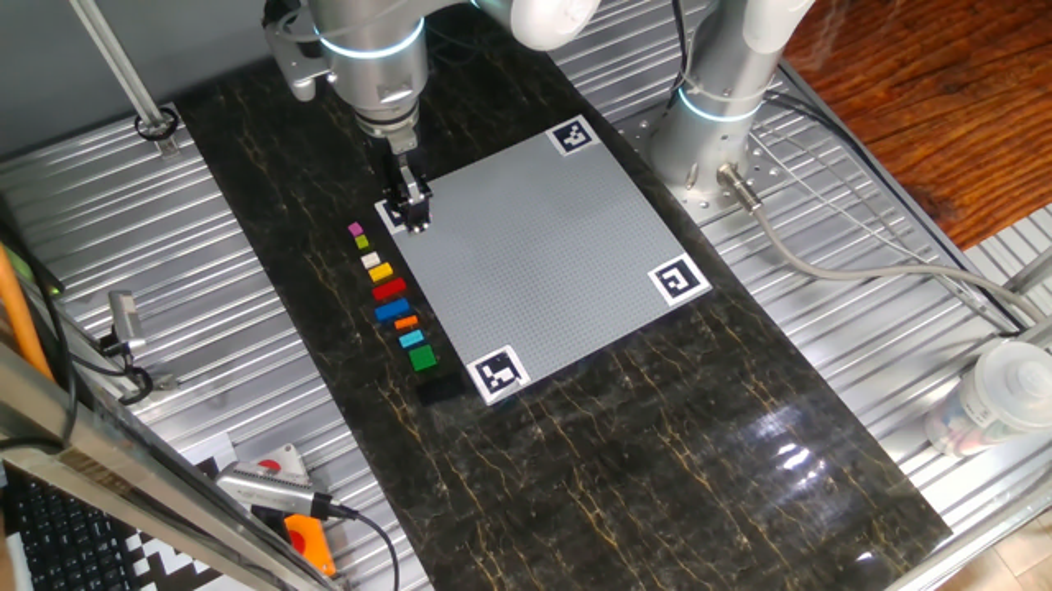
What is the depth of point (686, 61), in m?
1.057
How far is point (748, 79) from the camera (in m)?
1.007
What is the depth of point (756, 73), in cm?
100.0
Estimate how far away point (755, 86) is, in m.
1.024
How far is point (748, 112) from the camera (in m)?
1.076
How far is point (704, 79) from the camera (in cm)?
103.0
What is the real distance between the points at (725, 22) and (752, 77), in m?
0.094
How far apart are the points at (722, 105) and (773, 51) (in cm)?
10.2
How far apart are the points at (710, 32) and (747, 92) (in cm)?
10.3
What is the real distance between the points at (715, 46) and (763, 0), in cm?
11.3
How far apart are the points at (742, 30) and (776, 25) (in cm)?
4.0
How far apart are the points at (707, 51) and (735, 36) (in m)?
0.053
